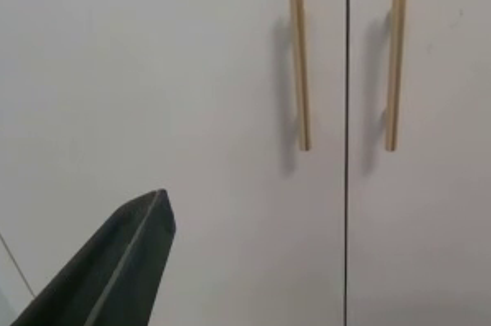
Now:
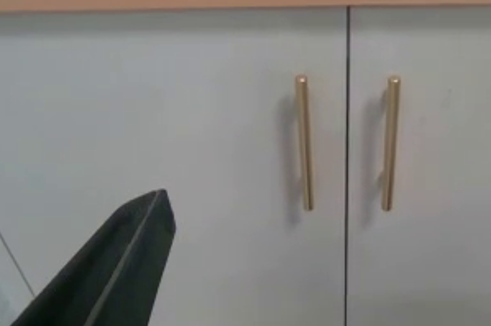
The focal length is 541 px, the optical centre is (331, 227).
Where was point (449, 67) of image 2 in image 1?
out of view
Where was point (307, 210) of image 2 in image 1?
[304, 151]
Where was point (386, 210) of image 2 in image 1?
[390, 151]
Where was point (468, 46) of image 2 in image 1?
out of view
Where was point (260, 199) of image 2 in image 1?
[253, 141]
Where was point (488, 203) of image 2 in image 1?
out of view
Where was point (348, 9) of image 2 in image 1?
out of view
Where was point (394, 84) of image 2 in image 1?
out of view
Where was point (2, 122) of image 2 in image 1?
out of view
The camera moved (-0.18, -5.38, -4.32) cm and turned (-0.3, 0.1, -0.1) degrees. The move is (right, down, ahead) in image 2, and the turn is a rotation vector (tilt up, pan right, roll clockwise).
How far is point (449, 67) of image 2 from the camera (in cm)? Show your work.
Match in image 1: out of view, so can't triangulate
Estimated depth ≈ 45.2 cm
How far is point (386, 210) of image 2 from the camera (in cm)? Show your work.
Match in image 1: (390, 151)
Lens distortion: small
With the camera's turn undone = (390, 151) rotated by (0.3, -0.1, 0.1) degrees = (389, 148)
Parallax in y = 148 − 210 = -62 px
Pixels from centre = 148 − 227 = -79 px
Depth = (focal length × move down − pixels from centre × move ahead) ÷ parallax = (541 × (-5.38) − (-79) × (-4.32)) ÷ (-62) = (-2910.58 − 341.28) ÷ (-62) = -3251.86 ÷ (-62) = 52.4 cm
